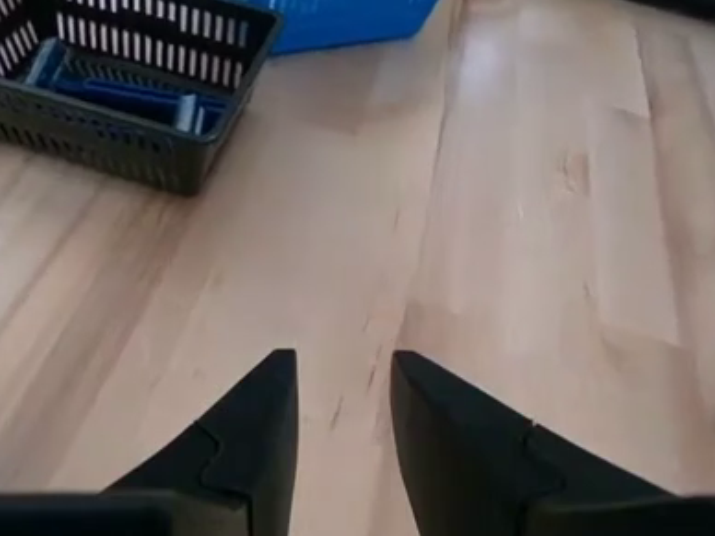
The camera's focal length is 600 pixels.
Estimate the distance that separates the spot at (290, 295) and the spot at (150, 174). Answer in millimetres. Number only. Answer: 91
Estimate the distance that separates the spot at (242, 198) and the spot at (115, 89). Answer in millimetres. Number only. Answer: 99
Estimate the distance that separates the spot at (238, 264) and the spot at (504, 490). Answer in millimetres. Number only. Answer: 225
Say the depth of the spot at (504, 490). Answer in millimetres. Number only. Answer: 63
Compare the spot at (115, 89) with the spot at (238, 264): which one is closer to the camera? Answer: spot at (238, 264)
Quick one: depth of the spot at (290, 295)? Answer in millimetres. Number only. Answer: 270
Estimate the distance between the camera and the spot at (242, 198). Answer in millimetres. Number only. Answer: 301
